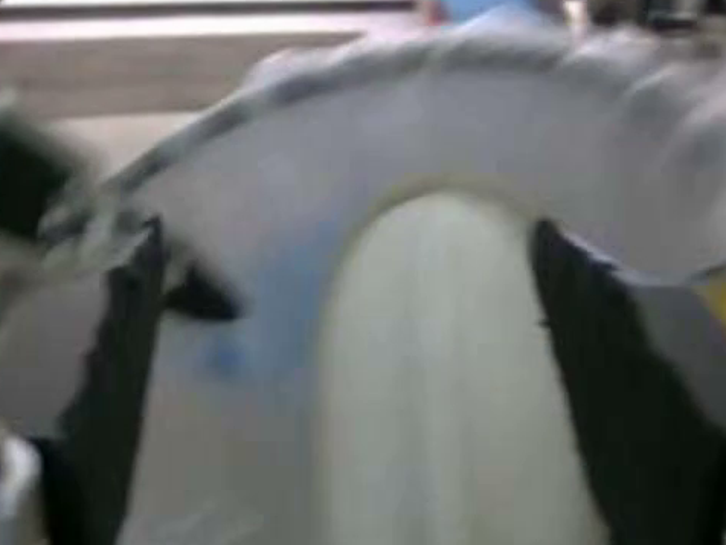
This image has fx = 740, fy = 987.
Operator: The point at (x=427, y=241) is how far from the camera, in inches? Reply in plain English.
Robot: The estimated depth of the point at (x=427, y=241) from the camera is 10.2 in.
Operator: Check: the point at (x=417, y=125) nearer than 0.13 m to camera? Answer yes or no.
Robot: No.
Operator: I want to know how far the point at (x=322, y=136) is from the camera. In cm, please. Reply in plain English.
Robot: Relative to the camera, the point at (x=322, y=136) sits at a depth of 25.1 cm.
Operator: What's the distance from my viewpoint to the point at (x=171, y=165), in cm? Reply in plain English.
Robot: The point at (x=171, y=165) lies at roughly 24.6 cm from the camera.
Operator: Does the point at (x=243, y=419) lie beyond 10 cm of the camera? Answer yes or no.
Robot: Yes.
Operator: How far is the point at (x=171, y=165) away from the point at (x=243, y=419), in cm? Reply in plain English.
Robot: A string stretched from the point at (x=171, y=165) to the point at (x=243, y=419) would measure 7.1 cm.
